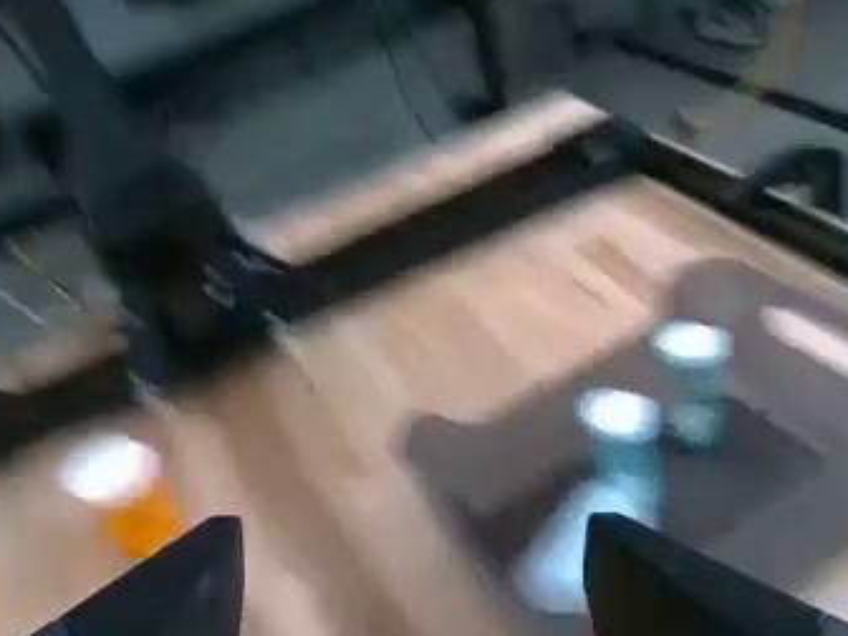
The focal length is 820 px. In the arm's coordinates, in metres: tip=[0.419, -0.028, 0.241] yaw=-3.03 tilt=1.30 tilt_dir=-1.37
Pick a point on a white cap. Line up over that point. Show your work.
White cap: pixel (109, 473)
Spot straight below the gripper: below the picture
Error right in the picture ≈ -0.201 m
Error up in the picture ≈ 0.257 m
Picture right, in the arm's axes = (cos(yaw), sin(yaw)) = (cos(-3.03), sin(-3.03)) = (-0.994, -0.111)
Picture up, in the arm's axes = (-sin(yaw), cos(yaw)) = (0.111, -0.994)
Move = error right × picture right + error up × picture up = -0.201 × (-0.994, -0.111) + 0.257 × (0.111, -0.994) = (0.228, -0.233) m
Goal = tip + move = (0.419, -0.028) + (0.228, -0.233) = (0.647, -0.261) m
Distance to move = √(0.228² + (-0.233)²) = 0.326 m
Lined up to begin with (within 0.02 m)? 0.326 ≥ 0.02, so no
